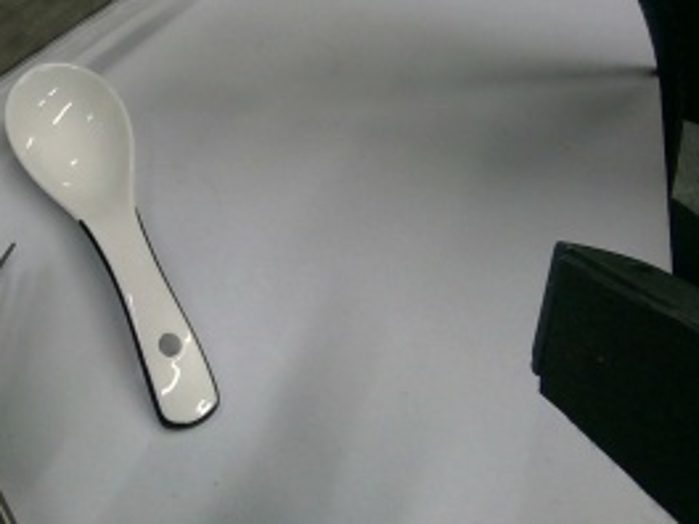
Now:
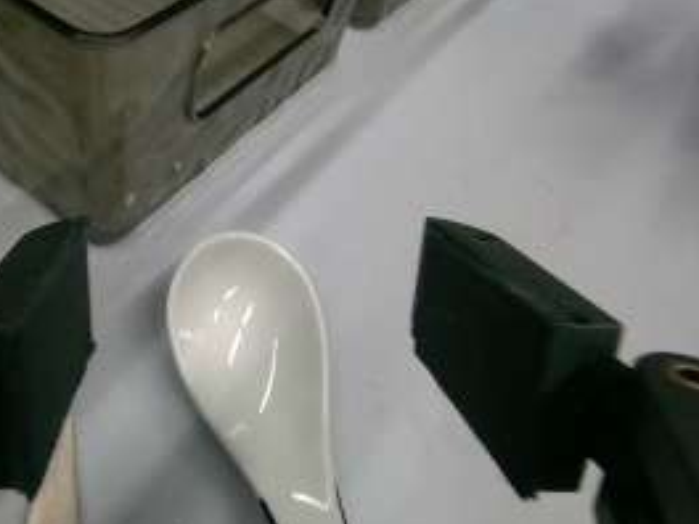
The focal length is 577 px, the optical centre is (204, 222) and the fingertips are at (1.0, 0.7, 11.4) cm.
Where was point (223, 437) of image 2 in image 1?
[52, 192]
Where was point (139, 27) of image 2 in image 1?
out of view
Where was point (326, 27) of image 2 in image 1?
out of view
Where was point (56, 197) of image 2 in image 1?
out of view
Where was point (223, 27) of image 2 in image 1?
out of view
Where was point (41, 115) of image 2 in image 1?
out of view
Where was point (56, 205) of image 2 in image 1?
out of view
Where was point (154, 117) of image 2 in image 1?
out of view
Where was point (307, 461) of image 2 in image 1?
[115, 194]
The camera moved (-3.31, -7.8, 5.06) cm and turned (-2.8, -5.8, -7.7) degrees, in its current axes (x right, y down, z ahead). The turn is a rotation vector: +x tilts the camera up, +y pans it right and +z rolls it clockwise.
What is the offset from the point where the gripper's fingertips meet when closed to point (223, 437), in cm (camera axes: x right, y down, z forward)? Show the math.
Match in image 1: (52, 192)
Lens distortion: small
Corrected for the turn = (52, 192) rotated by (2.8, 5.8, 7.7) degrees = (119, 149)
Disparity in y = 149 - 437 = -288 px
Pixels from centre = 149 - 222 = -73 px
Depth = (focal length × move down - pixels from centre × move ahead) / disparity = (577 × (-7.8) - (-73) × 5.06) / (-288) = (-4500.6 - (-369.38)) / (-288) = -4131.22 / (-288) = 14.3 cm
Right of the camera = (x - centre x) × depth / focal length = (223 - 204) × 14.3 / 577 = 0.5 cm
Down from the camera = (y - centre y) × depth / focal length = (437 - 222) × 14.3 / 577 = 5.3 cm
From the fingertips = (right, down, depth) - fingertips = (0.5, 5.3, 14.3) - (1.0, 0.7, 11.4) = (-0.5, 4.6, 2.9) cm
Between the fingers? no
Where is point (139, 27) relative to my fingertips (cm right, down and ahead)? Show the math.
Match in image 1: out of view, so can't triangulate
Depth ≈ 12.7 cm
Right of the camera = (x - centre x) × depth / focal length = (139 - 204) × 12.7 / 577 = -1.4 cm
Down from the camera = (y - centre y) × depth / focal length = (27 - 222) × 12.7 / 577 = -4.3 cm
From the fingertips = (right, down, depth) - fingertips = (-1.4, -4.3, 12.7) - (1.0, 0.7, 11.4) = (-2.4, -5.0, 1.3) cm
Between the fingers? no
